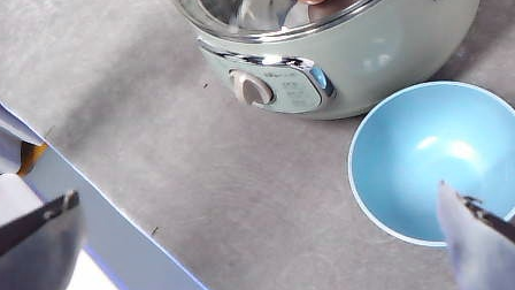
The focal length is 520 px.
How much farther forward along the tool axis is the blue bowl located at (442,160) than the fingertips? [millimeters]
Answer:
Around 237 mm to go.
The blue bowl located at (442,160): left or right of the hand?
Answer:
Hmm, right.
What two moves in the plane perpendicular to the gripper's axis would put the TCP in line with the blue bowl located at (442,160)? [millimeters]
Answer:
It's 134 mm to the right and 109 mm down in the gripper's frame.
